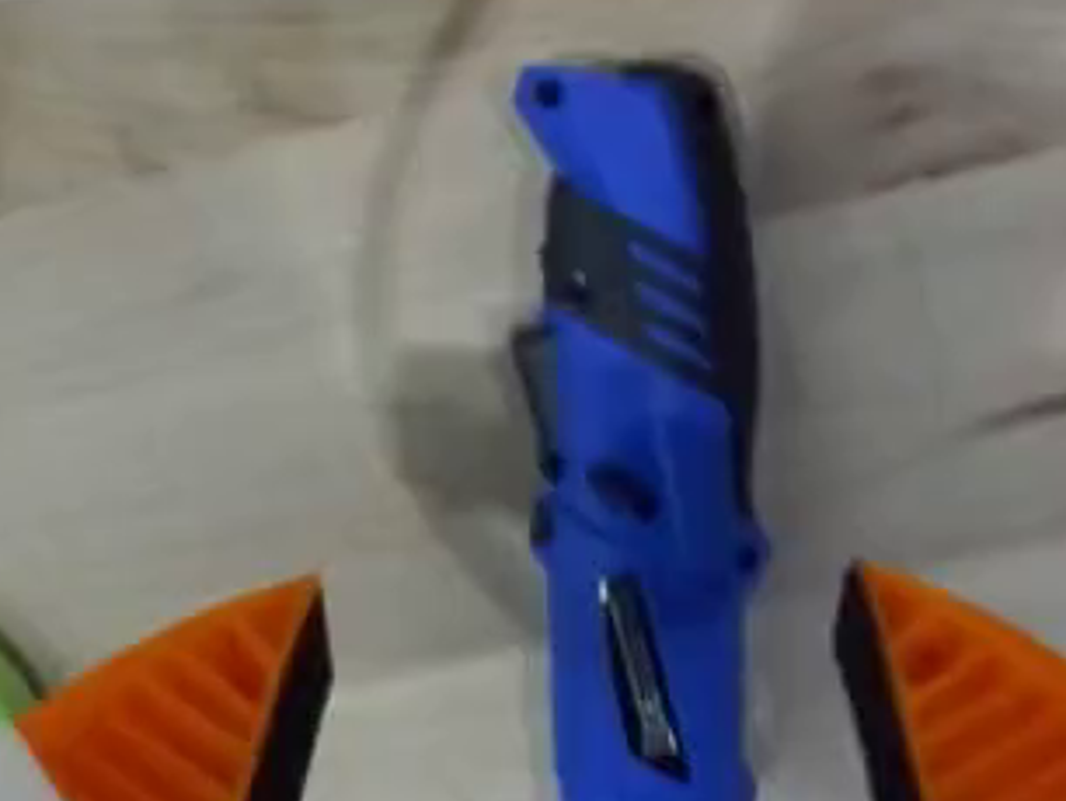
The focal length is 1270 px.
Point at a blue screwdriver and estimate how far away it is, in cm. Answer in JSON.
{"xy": [635, 541], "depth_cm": 28.3}
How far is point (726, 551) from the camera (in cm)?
28.7
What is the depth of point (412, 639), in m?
0.34
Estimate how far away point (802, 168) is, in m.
0.30
